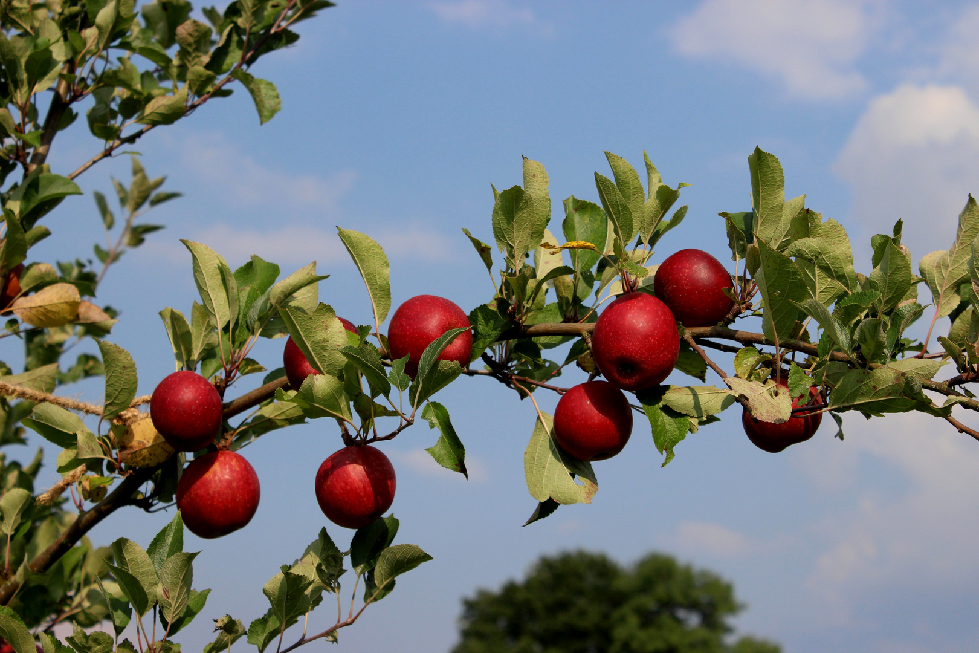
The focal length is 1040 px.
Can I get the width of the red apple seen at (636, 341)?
6.6 centimetres
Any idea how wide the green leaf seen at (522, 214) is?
4.1 centimetres
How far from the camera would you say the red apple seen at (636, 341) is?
69.6 centimetres
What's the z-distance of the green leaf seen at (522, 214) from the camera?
75.8 centimetres
